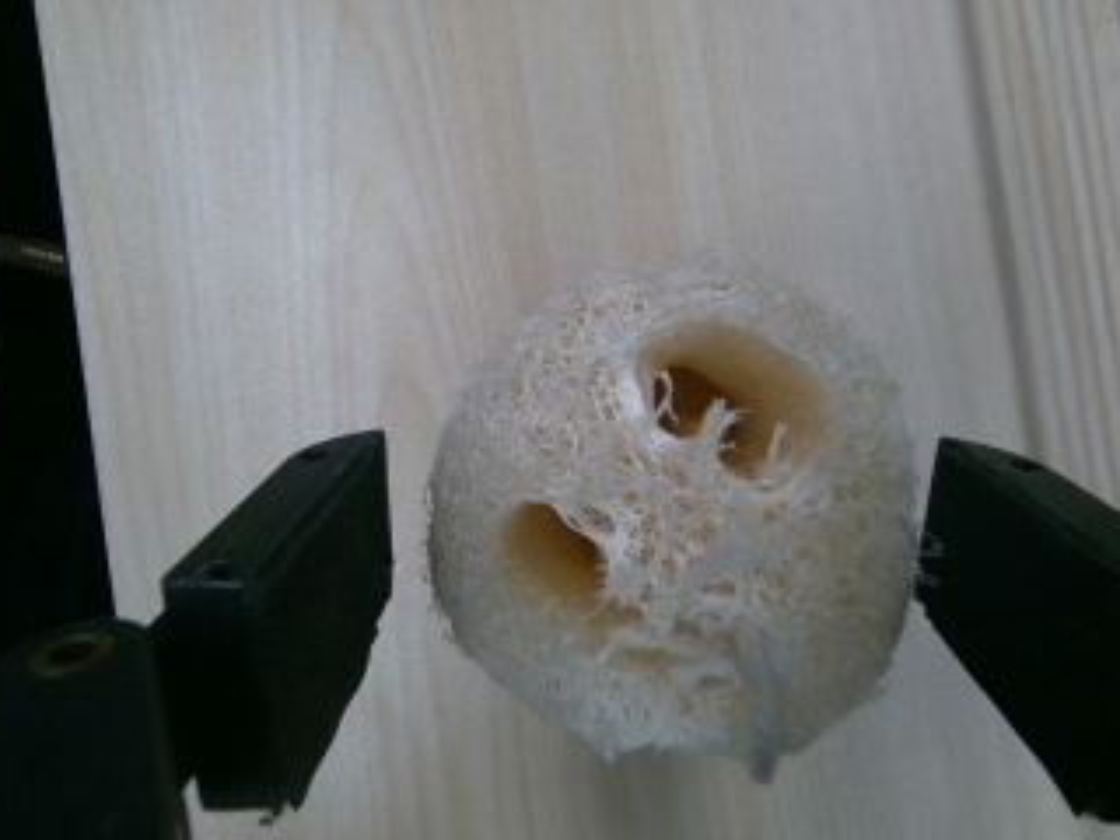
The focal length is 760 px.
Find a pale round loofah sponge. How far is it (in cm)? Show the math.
Location: (670, 540)
Edges: (636, 748), (713, 264)
Size in pixels = √((713 - 636)² + (748 - 264)²) = 490 px
Actual size ≈ 5.8 cm
Depth = focal length × actual size / size in pixels = 760 × 5.8 / 490 = 9.0 cm
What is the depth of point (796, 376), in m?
0.090
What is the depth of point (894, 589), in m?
0.083
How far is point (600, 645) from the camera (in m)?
0.088
